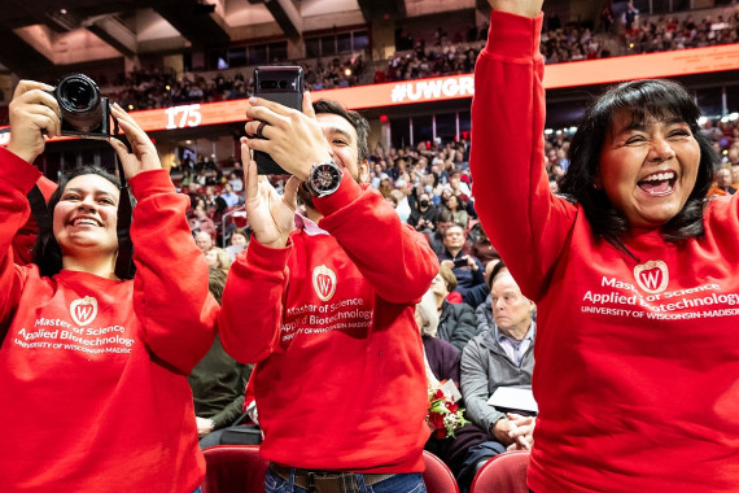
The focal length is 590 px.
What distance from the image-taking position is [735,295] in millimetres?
1034

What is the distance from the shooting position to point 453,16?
798 inches

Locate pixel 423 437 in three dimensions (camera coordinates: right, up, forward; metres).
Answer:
(0.14, -0.50, 1.47)

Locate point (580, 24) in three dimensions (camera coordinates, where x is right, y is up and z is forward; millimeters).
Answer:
(6412, 6676, 18822)

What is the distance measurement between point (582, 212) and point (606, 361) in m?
0.32

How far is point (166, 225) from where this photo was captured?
4.52 feet

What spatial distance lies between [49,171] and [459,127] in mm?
16006

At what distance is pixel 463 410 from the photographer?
2.86 m

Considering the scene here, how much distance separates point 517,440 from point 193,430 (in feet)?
4.88

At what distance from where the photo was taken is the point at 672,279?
107 cm

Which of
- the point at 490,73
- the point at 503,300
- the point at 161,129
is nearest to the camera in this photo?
the point at 490,73

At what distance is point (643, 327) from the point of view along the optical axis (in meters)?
1.04

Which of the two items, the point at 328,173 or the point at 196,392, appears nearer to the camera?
the point at 328,173

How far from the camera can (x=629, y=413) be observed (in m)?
1.02

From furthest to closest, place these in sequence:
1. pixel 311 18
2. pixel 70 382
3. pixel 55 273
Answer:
pixel 311 18
pixel 55 273
pixel 70 382

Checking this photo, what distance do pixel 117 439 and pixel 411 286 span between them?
2.45ft

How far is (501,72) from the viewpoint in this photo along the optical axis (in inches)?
41.4

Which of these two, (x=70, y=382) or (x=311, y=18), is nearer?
(x=70, y=382)

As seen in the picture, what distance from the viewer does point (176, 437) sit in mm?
1365

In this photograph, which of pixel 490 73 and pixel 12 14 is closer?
pixel 490 73

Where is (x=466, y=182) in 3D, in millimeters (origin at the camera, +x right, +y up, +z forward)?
(1880, 1201, 11683)

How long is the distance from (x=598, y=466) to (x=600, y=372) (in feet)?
0.56

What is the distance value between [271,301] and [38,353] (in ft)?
1.77
